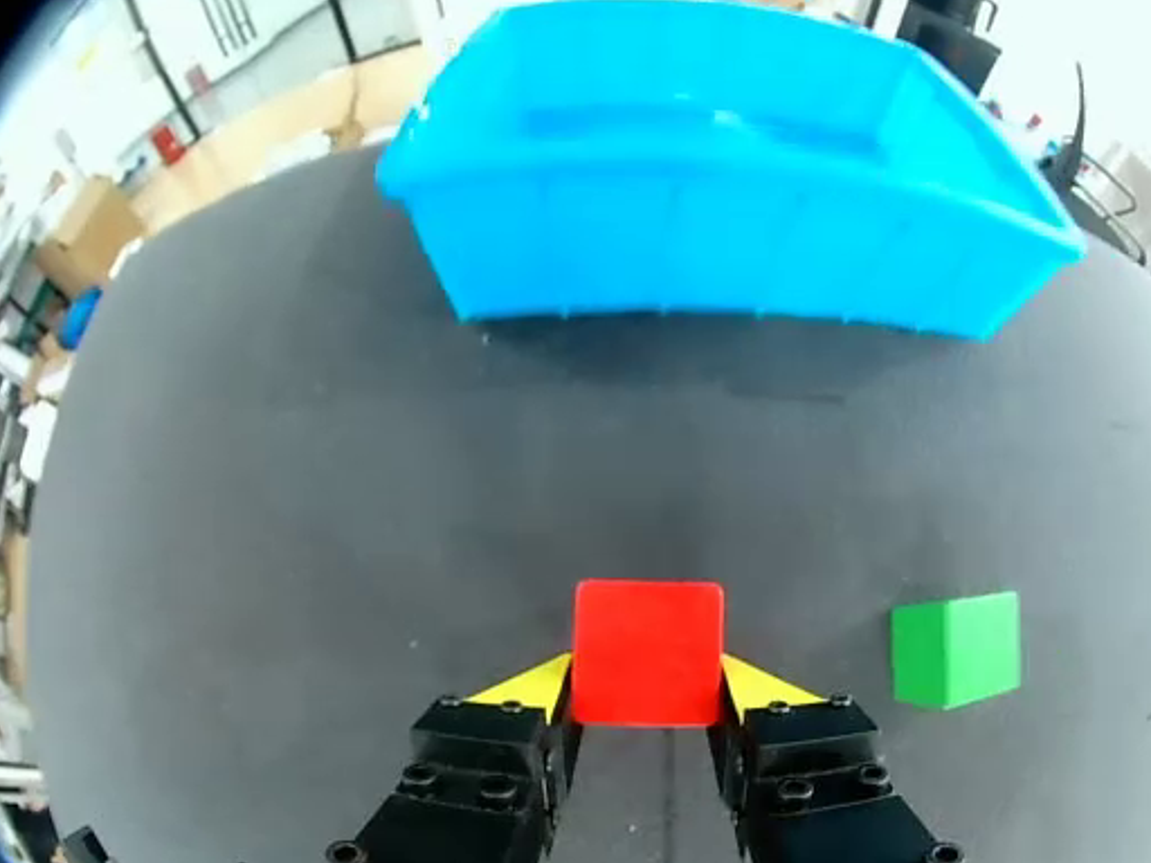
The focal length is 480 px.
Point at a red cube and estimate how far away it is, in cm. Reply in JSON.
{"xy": [648, 637], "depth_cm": 9.3}
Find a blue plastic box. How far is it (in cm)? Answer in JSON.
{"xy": [612, 153], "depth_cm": 9.3}
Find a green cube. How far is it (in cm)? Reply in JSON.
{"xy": [952, 648], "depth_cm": 10.1}
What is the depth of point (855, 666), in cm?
12.7
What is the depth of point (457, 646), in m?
0.12
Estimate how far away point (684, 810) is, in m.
0.11
